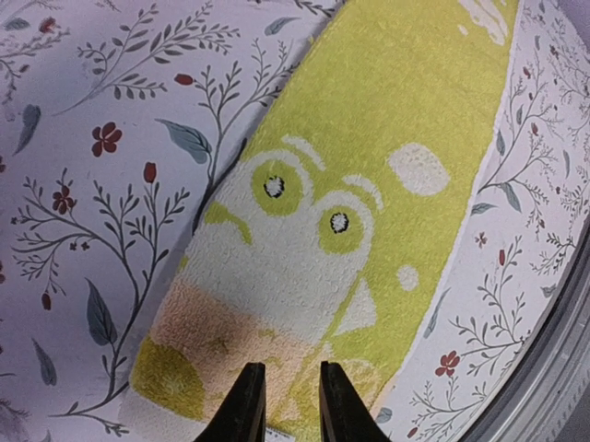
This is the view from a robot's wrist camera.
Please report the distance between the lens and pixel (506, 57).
About 19.2cm
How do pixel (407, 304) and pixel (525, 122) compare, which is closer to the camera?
Pixel (407, 304)
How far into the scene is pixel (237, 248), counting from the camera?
About 13.2cm
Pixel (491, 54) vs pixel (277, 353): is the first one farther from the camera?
Yep
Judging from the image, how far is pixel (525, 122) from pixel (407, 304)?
About 18.4cm
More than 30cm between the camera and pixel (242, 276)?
Nope
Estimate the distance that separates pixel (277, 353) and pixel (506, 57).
About 27.0cm
